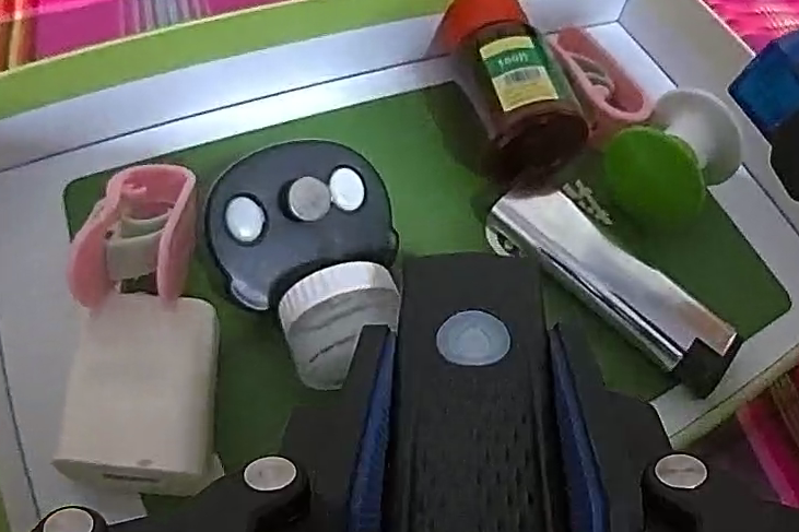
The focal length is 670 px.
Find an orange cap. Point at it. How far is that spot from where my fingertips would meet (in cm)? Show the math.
Where the fingertips would meet: pixel (463, 345), depth ≈ 13.1 cm
Orange cap: pixel (481, 7), depth ≈ 20.1 cm
Forward = object depth - fingertip depth = 20.1 - 13.1 = 7.0 cm
Right of the fingertips ≈ 0.5 cm
Down from the fingertips ≈ -8.4 cm
Straight-line distance = √(forward² + right² + down²) = √(7.0² + 0.5² + (-8.4)²) = 10.9 cm
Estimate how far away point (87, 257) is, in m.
0.118
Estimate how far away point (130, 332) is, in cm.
12.3
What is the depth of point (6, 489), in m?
0.098
